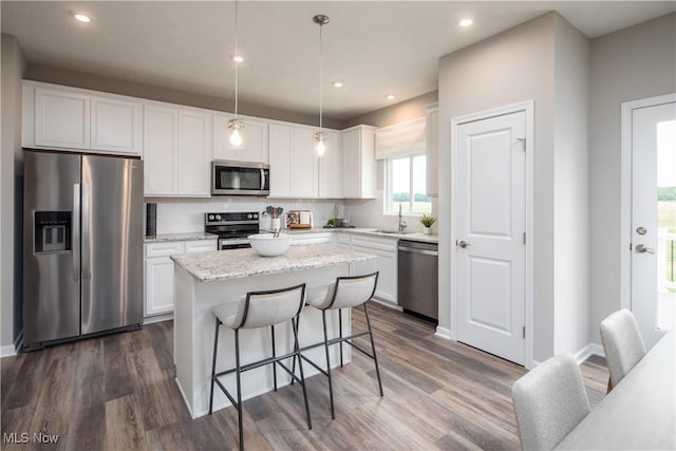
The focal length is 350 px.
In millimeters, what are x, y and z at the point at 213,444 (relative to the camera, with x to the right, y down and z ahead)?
(-672, 1184, 1876)

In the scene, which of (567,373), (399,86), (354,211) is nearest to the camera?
(567,373)

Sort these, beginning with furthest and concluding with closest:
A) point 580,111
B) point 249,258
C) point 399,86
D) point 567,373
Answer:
point 399,86 → point 580,111 → point 249,258 → point 567,373

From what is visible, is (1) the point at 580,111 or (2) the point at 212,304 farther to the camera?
(1) the point at 580,111

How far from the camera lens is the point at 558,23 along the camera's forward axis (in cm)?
257

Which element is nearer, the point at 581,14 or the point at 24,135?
the point at 581,14

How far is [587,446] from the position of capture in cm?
81

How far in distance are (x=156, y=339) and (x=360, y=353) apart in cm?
196

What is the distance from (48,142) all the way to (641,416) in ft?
14.8

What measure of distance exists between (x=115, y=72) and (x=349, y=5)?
273 cm

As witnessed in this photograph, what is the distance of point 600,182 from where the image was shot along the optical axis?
296cm

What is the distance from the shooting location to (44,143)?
3309 millimetres

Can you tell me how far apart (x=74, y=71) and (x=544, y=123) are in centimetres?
456

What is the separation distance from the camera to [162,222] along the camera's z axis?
428cm

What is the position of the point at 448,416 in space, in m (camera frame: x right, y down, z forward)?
(0.67, 1.16, 2.11)

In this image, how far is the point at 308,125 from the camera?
5.46 meters

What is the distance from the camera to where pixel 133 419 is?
2076mm

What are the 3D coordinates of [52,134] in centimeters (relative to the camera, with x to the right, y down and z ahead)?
(-276, -88, 334)

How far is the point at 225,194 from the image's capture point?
14.3ft

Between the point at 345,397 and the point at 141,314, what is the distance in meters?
2.40

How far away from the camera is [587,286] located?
303cm

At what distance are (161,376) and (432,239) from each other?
110 inches

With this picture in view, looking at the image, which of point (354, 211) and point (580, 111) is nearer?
point (580, 111)
